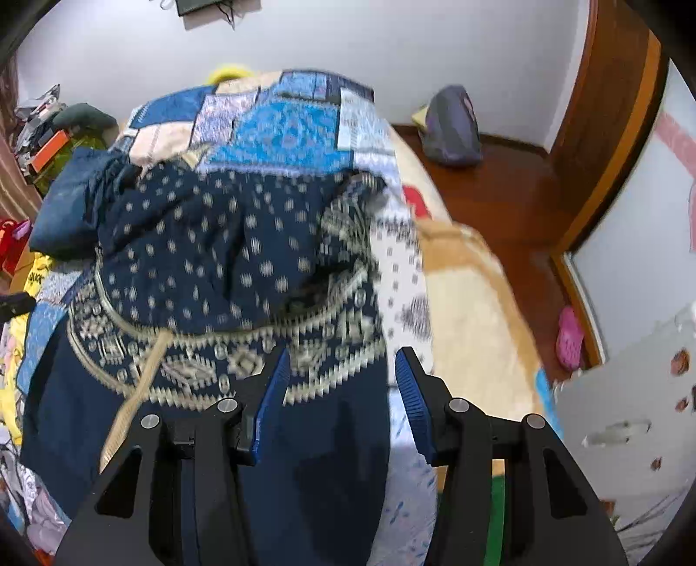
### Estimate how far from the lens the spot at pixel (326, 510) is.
In camera coordinates, the spot at pixel (326, 510) has a depth of 0.13 meters.

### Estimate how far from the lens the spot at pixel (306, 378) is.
In camera coordinates, the spot at pixel (306, 378) has a depth of 0.21 meters.

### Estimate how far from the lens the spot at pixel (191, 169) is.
In camera coordinates, the spot at pixel (191, 169) has a depth of 0.37 meters.

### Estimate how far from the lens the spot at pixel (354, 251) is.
In camera coordinates, the spot at pixel (354, 251) has a depth of 0.27 meters.

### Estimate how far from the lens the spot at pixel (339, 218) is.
In camera coordinates, the spot at pixel (339, 218) has a depth of 0.29 meters.

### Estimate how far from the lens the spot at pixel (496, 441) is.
In camera coordinates, the spot at pixel (496, 441) has a depth of 0.06 meters.

